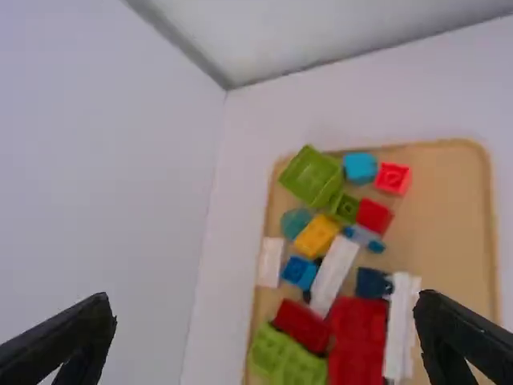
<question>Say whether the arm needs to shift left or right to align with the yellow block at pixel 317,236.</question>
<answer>right</answer>
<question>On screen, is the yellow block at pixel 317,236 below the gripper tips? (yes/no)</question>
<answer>No</answer>
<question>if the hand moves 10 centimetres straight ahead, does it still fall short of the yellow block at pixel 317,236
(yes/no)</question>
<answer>Yes</answer>
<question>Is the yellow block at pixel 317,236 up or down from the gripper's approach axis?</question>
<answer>Down</answer>
